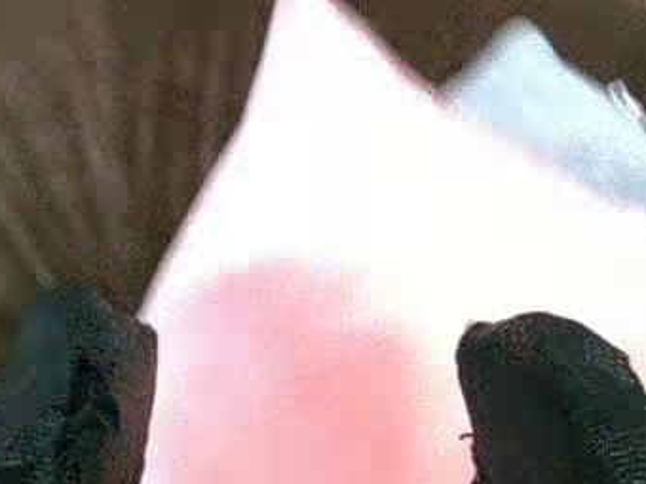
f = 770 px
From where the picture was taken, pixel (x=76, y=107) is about 24.6 inches away.
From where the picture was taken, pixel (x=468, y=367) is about 4.0 inches away.
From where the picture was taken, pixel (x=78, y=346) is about 3.0 inches away.
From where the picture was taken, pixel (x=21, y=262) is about 25.2 inches away.
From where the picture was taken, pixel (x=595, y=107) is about 17.5 inches away.
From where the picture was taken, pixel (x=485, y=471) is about 3.7 inches away.
